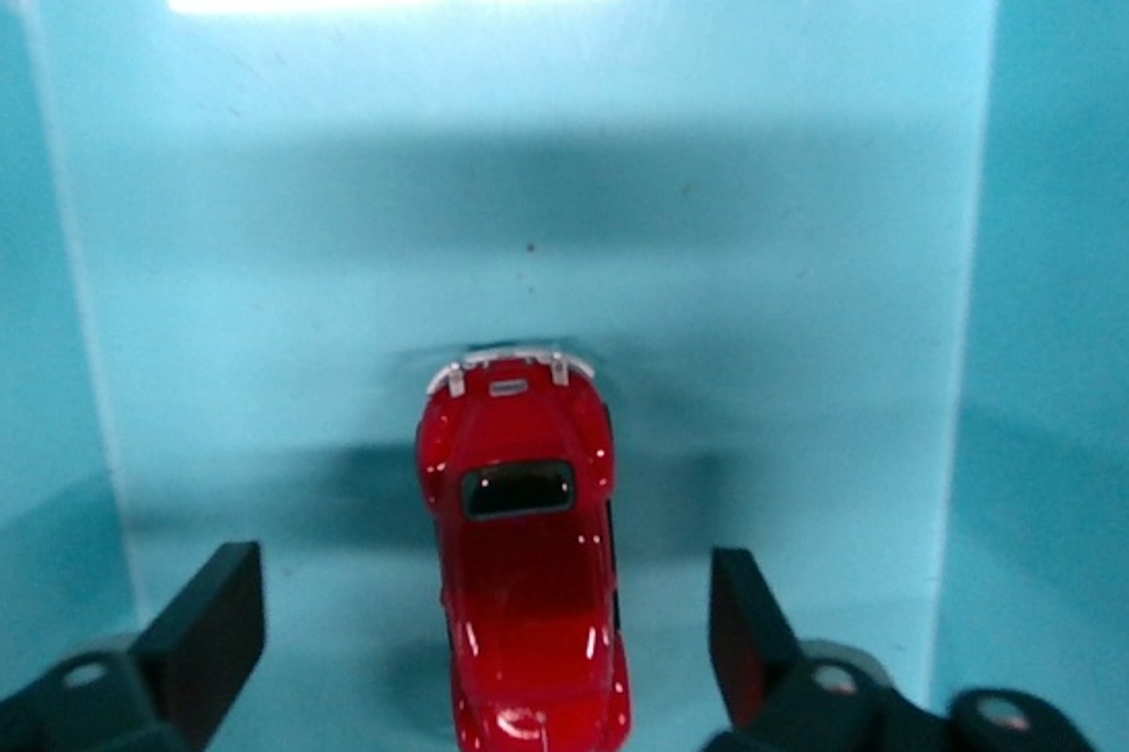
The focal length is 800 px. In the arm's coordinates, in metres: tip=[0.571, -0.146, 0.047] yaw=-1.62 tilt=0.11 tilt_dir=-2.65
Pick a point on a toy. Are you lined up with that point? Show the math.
Toy: at (485, 592)
Spot straight below the gripper: (494, 560)
Gap right in the picture ≈ -0.002 m
Gap up in the picture ≈ -0.007 m
Picture right, in the arm's axes = (cos(yaw), sin(yaw)) = (cos(-1.62), sin(-1.62)) = (-0.049, -0.999)
Picture up, in the arm's axes = (-sin(yaw), cos(yaw)) = (0.999, -0.049)
Move = gap right * picture right + gap up * picture up = -0.002 * (-0.049, -0.999) + (-0.007) * (0.999, -0.049) = (-0.007, 0.002) m
Target = tip + move = (0.571, -0.146) + (-0.007, 0.002) = (0.564, -0.144) m
Distance to move = sqrt((-0.007)^2 + 0.002^2) = 0.007 m
Lined up (within 0.02 m)? 0.007 < 0.02, so yes
